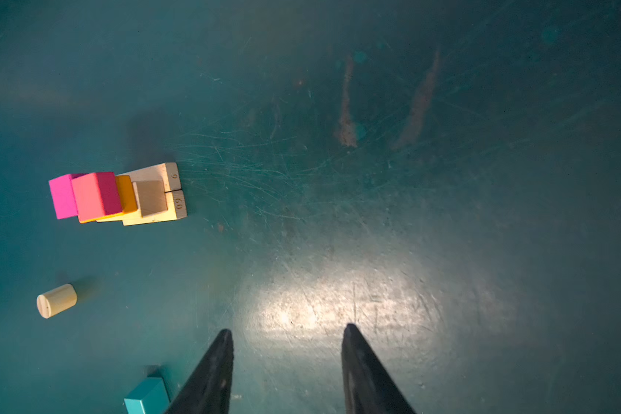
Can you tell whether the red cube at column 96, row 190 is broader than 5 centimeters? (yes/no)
no
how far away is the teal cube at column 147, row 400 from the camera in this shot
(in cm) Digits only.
27
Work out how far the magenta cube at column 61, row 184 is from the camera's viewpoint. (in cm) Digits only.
19
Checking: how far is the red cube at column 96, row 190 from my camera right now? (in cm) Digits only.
18
